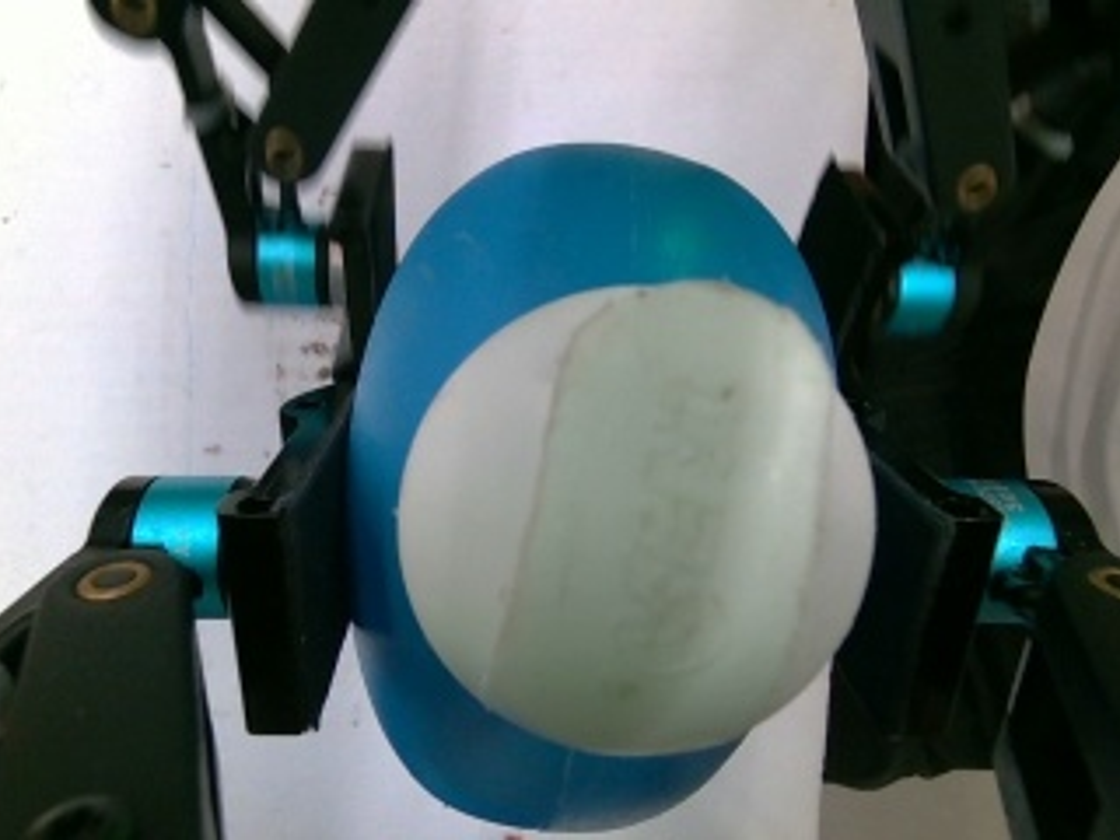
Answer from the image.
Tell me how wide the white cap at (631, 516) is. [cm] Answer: 4.3cm
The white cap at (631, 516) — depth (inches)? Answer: 2.4in
